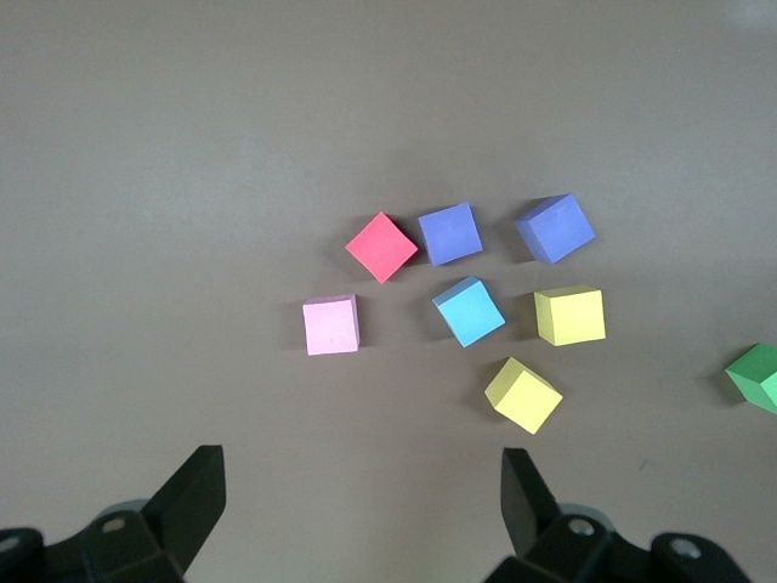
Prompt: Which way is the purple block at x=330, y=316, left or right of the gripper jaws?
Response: Left.

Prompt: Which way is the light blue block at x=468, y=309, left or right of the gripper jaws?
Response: Right.

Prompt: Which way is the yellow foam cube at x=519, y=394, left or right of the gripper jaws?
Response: Right.

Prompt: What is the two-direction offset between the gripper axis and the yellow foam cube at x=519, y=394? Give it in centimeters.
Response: Right by 16.4 cm, down by 9.2 cm.

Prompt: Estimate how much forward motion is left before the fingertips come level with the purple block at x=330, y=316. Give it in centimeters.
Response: 39.6 cm.

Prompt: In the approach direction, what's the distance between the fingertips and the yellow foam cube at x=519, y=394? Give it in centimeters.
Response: 40.4 cm.

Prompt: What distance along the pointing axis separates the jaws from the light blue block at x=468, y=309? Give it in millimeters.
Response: 398 mm.

